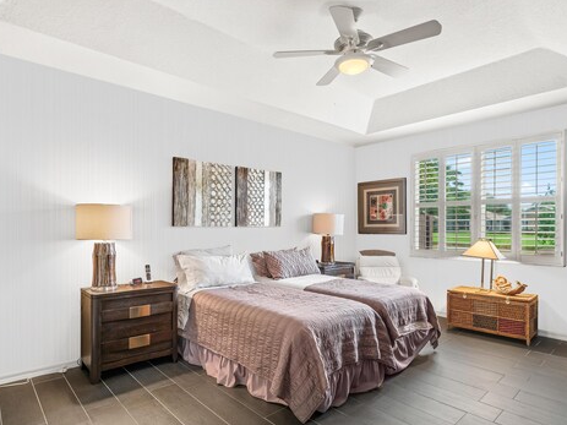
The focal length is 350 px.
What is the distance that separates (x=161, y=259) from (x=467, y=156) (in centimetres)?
414

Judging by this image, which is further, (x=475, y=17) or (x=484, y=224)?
(x=484, y=224)

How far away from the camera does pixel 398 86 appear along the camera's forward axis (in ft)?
14.1

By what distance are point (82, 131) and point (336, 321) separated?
2.81 metres

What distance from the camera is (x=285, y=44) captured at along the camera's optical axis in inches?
130

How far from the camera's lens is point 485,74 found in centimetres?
378

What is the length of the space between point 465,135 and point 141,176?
163 inches

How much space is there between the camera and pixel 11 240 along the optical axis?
9.26 ft

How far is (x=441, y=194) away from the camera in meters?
5.04

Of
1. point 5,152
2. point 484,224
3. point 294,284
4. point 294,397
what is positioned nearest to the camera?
point 294,397

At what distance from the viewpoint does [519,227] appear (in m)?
4.35

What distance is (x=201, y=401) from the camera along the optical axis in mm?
2503

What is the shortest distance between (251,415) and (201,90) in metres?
2.95

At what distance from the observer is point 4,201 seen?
2800mm

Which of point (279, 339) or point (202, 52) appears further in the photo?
point (202, 52)

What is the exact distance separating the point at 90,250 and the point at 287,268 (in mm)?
2126

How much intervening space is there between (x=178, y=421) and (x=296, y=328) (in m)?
0.98

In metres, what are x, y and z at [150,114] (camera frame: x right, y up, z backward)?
(-1.40, 1.02, -3.68)

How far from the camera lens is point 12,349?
278cm

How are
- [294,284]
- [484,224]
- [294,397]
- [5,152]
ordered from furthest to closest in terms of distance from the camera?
[484,224] > [294,284] > [5,152] > [294,397]

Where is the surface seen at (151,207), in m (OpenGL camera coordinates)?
(-1.39, 0.05, -3.65)

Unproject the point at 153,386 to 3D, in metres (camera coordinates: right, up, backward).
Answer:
(-1.04, -1.40, -2.73)

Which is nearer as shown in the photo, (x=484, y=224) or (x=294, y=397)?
(x=294, y=397)
